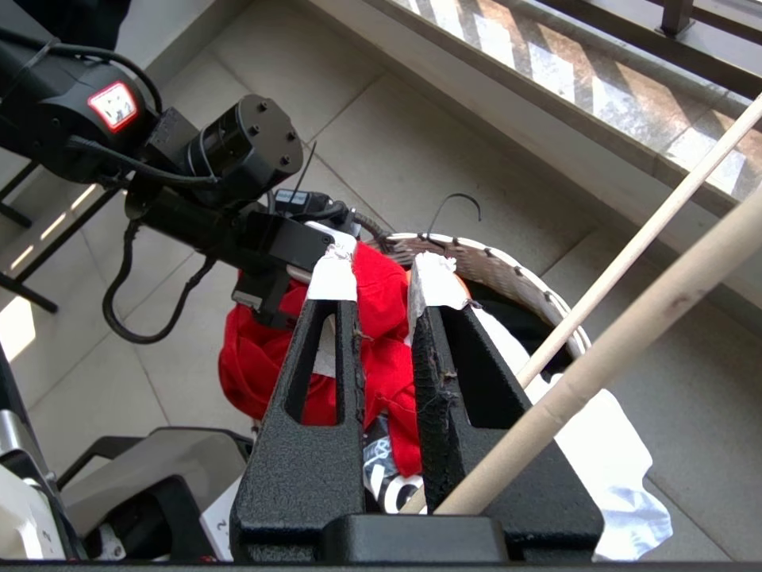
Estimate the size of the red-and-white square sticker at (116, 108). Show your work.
True size ≈ 2.3 cm
Edges: (103, 89), (127, 123)
Apparent size = √((127 - 103)² + (123 - 89)²) = 42 px
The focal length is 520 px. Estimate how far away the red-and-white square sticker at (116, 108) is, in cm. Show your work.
Depth = focal length · true size / apparent size = 520 · 2.3 / 42 = 28.5 cm
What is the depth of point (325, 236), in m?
0.364
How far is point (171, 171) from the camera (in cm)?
32.2
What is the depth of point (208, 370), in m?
1.060
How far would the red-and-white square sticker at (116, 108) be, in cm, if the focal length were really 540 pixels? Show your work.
Depth = focal length · true size / apparent size = 540 · 2.3 / 42 = 29.6 cm
